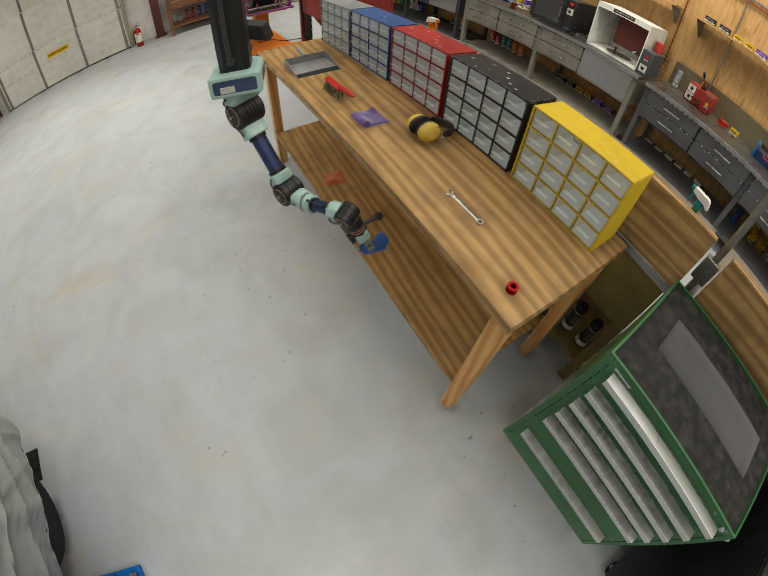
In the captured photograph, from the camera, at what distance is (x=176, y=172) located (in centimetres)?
255.4

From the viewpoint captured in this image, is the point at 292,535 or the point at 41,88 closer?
the point at 292,535

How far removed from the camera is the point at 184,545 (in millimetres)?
1187

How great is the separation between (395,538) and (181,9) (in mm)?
8731

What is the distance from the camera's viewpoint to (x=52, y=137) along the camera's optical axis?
10.161 feet

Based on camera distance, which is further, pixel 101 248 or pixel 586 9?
pixel 586 9

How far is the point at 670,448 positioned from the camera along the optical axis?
65.7 centimetres

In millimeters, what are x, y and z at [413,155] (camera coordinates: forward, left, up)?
(1257, -106, 477)

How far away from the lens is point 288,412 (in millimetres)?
1601

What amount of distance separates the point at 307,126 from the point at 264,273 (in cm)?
116.2

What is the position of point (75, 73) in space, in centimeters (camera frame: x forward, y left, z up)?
(453.4, 615.5, 428.0)

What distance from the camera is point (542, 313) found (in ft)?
5.723

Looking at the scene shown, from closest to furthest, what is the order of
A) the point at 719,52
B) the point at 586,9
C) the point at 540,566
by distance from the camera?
the point at 540,566 → the point at 719,52 → the point at 586,9

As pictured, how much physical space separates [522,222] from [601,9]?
3.247 metres

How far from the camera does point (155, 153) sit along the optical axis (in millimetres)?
2720

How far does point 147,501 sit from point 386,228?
6.060ft

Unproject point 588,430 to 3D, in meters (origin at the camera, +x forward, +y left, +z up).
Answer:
(0.896, -0.596, -0.415)

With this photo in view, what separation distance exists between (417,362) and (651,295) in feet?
3.666

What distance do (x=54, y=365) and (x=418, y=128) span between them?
2.438 m

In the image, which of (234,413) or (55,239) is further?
(55,239)

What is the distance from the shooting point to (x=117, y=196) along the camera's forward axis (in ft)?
7.875

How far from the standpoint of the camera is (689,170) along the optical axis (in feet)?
9.101

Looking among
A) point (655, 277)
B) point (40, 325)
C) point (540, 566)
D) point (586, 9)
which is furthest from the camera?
point (586, 9)
